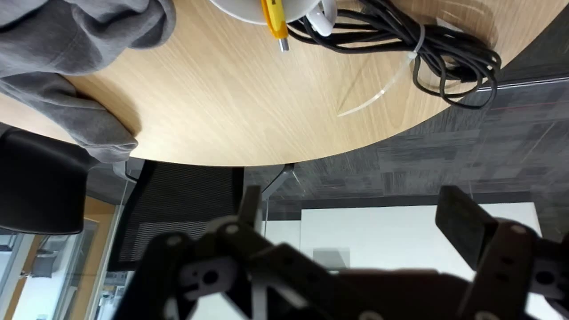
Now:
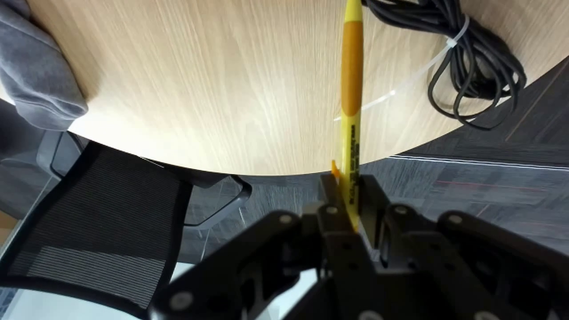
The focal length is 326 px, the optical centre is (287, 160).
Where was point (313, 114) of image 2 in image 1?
[318, 113]
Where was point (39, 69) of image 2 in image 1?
[94, 128]
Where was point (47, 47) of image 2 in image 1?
[95, 110]
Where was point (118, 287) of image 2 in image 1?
hidden
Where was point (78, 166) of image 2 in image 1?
[145, 170]
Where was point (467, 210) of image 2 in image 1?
[530, 132]
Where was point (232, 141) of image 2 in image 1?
[257, 143]
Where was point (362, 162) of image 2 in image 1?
[376, 139]
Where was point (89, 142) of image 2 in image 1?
hidden
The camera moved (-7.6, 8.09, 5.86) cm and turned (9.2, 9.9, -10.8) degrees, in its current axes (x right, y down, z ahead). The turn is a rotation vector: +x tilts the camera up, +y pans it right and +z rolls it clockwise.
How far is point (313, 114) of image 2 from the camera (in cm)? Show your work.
Match in image 1: (318, 113)
Lens distortion: small
With the camera's turn undone = (318, 113) rotated by (-9.2, -9.9, 10.8) degrees = (265, 167)
Parallax in y = 167 - 114 = 53 px
Pixels from centre = 167 - 160 = 7 px
Depth = (focal length * move down - pixels from centre * move ahead) / parallax = (326 * 8.09 - 7 * 5.86) / 53 = (2637.34 - 41.02) / 53 = 2596.32 / 53 = 49.0 cm
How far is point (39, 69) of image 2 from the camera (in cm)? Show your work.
Match in image 1: (94, 128)
Lens distortion: small
With the camera's turn undone = (94, 128) rotated by (-9.2, -9.9, 10.8) degrees = (18, 134)
Parallax in y = 134 - 69 = 65 px
Pixels from centre = 134 - 160 = -26 px
Depth = (focal length * move down - pixels from centre * move ahead) / parallax = (326 * 8.09 - (-26) * 5.86) / 65 = (2637.34 - (-152.36)) / 65 = 2789.7 / 65 = 42.9 cm
